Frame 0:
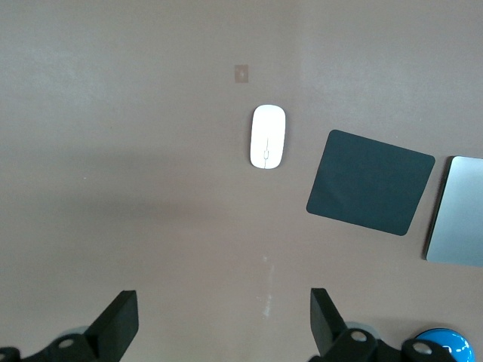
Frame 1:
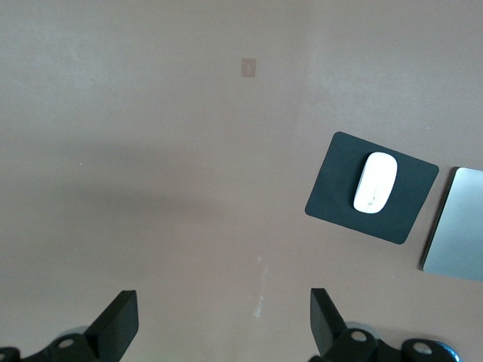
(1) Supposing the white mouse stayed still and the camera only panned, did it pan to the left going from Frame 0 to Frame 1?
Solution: Yes
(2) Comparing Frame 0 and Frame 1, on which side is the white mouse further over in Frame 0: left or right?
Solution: Left
